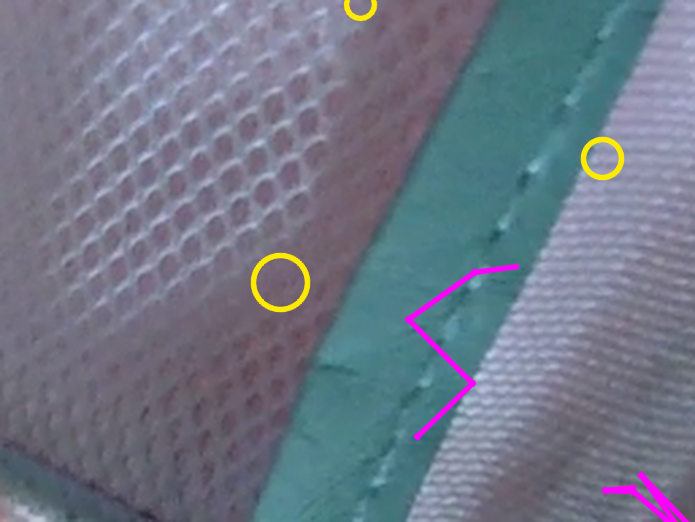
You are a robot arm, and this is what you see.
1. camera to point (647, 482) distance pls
The camera is 75 millimetres from point (647, 482).
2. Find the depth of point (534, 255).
I'd say 69 millimetres.
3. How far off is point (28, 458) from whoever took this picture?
77 millimetres.
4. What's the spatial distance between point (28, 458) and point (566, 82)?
approx 47 millimetres
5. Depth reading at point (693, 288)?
Depth: 73 millimetres.
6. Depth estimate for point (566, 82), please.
I'd estimate 66 millimetres.
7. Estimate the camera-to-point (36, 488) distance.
I'd estimate 76 millimetres.
